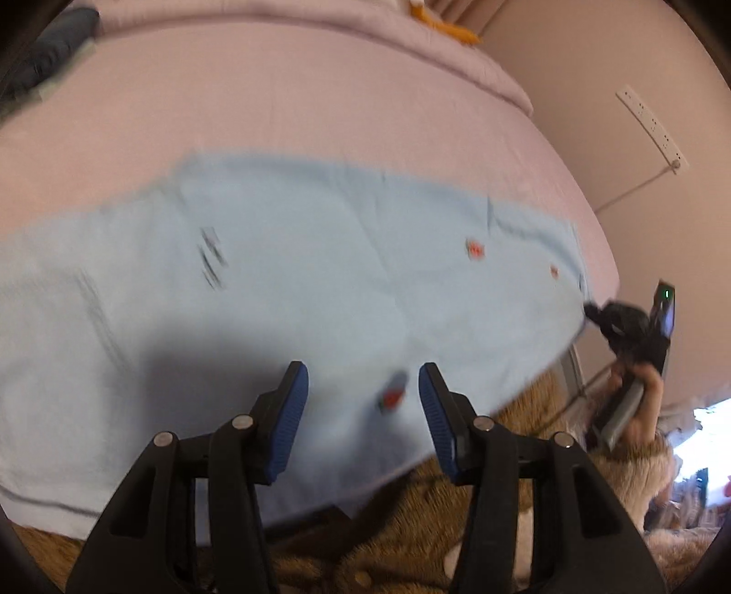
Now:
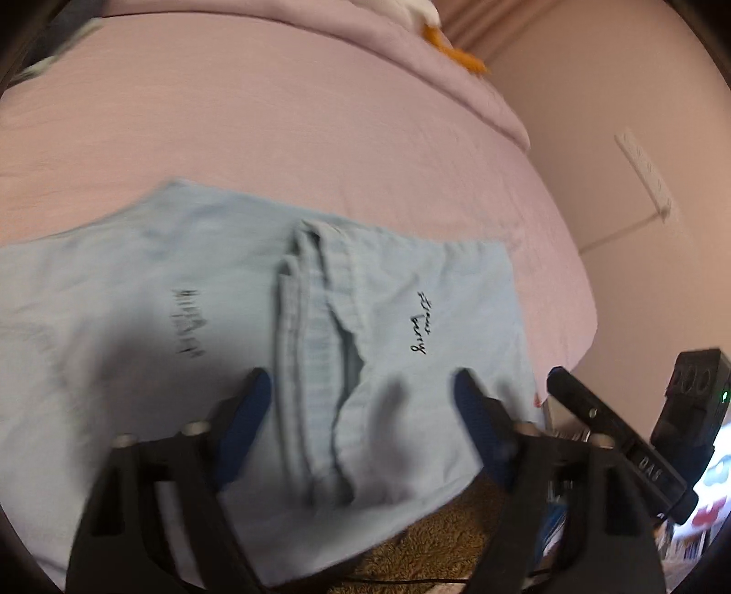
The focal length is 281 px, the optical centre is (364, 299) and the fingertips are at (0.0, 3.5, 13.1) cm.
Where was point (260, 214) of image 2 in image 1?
[273, 175]
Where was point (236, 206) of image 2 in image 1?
[250, 170]
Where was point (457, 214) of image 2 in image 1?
[457, 170]
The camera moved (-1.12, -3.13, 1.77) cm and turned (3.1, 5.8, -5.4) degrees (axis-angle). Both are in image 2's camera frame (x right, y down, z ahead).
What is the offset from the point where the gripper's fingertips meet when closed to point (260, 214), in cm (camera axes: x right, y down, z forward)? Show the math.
Same point in image 1: (273, 175)
Lens distortion: too large to triangulate
Estimated depth ≈ 14.2 cm
Right of the camera ≈ -5.8 cm
Down from the camera ≈ -4.6 cm
Offset = (right, down, depth) - fingertips = (-5.8, -4.6, 14.2) - (0.0, 3.5, 13.1) = (-5.8, -8.1, 1.1) cm
Would the fingertips close on that exact spot? no
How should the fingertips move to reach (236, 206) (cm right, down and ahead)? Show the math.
Same point in image 1: (250, 170)
Lens distortion: too large to triangulate
Estimated depth ≈ 13.1 cm
Right of the camera ≈ -6.7 cm
Down from the camera ≈ -4.9 cm
Offset = (right, down, depth) - fingertips = (-6.7, -4.9, 13.1) - (0.0, 3.5, 13.1) = (-6.7, -8.4, 0.0) cm
Would the fingertips close on that exact spot? no
